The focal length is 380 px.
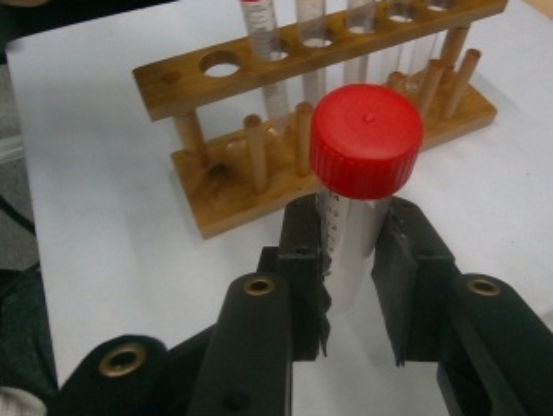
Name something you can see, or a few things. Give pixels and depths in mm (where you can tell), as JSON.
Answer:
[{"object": "red cap", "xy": [367, 138], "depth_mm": 53}, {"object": "wooden rack", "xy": [292, 128]}, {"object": "tube", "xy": [351, 252], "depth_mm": 83}]

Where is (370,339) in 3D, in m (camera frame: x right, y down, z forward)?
(0.052, 0.073, 0.206)

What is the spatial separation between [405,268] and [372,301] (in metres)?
0.153

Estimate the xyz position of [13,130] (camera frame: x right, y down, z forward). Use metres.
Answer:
(-0.810, -0.241, 1.247)

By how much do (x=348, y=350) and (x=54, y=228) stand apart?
0.661 feet

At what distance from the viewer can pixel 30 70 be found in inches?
14.03

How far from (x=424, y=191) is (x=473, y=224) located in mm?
39

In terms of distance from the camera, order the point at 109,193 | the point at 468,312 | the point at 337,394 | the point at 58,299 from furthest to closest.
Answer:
the point at 109,193, the point at 58,299, the point at 337,394, the point at 468,312

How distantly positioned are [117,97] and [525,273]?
0.335 m

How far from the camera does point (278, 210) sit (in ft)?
0.841

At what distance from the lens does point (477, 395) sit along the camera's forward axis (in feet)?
0.206

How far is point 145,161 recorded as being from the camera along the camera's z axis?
288 millimetres

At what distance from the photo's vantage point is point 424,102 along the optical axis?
242 mm

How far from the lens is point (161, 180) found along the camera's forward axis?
0.277m

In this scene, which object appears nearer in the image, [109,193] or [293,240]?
[293,240]

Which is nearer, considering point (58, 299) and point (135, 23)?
point (58, 299)

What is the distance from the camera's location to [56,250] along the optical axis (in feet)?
0.821

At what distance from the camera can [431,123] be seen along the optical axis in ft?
0.894
